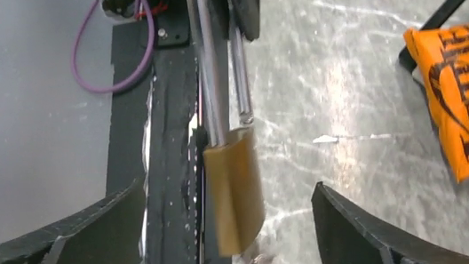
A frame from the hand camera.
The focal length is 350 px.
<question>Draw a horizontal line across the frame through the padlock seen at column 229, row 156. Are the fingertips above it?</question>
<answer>no</answer>
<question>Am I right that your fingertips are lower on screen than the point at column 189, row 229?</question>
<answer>no</answer>
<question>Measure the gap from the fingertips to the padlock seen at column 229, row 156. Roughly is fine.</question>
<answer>2 centimeters</answer>
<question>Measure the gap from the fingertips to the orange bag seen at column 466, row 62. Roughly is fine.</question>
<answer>32 centimeters</answer>
